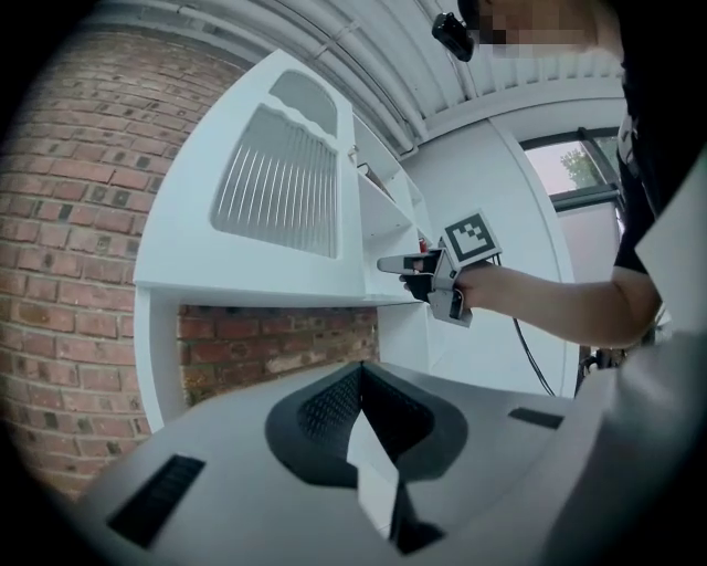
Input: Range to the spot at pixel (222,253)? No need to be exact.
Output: 5 inches
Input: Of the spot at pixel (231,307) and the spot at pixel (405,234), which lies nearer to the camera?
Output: the spot at pixel (231,307)
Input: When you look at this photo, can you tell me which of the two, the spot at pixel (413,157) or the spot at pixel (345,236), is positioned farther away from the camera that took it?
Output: the spot at pixel (413,157)
